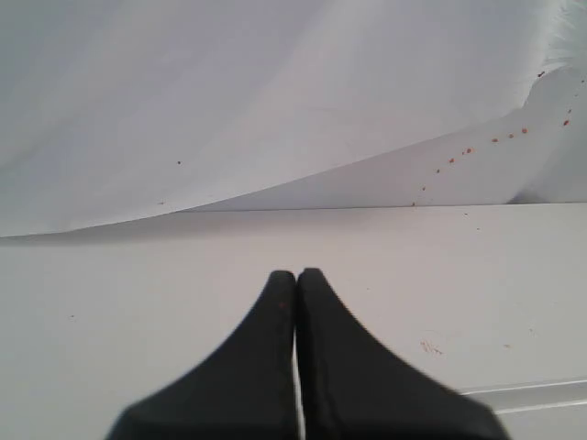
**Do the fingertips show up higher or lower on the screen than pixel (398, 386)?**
higher

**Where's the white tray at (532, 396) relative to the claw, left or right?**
right

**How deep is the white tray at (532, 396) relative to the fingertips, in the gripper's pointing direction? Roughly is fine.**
approx. 8 inches

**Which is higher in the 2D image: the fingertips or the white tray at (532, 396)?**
the fingertips

